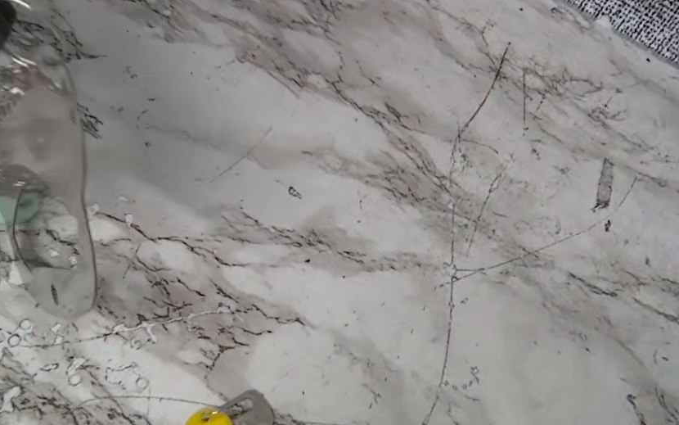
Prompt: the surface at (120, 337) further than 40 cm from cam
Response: No.

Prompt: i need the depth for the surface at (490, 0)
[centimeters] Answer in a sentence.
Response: The surface at (490, 0) is at a depth of 44.5 cm.

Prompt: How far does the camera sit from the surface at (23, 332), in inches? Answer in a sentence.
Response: The surface at (23, 332) sits 9.6 in from the camera.

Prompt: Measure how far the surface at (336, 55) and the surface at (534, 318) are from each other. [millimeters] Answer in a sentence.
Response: The actual distance between the surface at (336, 55) and the surface at (534, 318) is close to 203 mm.

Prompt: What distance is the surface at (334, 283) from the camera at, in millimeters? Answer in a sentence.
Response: The camera is separated from the surface at (334, 283) by 290 mm.

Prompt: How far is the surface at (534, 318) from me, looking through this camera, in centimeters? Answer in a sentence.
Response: Relative to the camera, the surface at (534, 318) sits at a depth of 30.3 cm.

